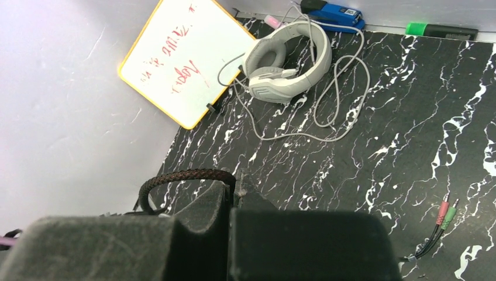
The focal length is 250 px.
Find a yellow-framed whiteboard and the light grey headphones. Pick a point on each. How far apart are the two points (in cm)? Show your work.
Yellow-framed whiteboard: pixel (192, 38), depth ≈ 69.8 cm
Light grey headphones: pixel (274, 86), depth ≈ 54.4 cm
Gap in the image plane ≈ 27.0 cm
Depth gap = 69.8 - 54.4 = 15.4 cm
Total distance = sqrt(gap in the image plane^2 + depth gap^2) = sqrt(27.0^2 + 15.4^2) = 31.1 cm
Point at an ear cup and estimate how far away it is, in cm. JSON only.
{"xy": [271, 45], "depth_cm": 59.4}
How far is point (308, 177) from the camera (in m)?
0.524
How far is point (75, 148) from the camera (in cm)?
76.6
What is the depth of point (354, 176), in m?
0.462
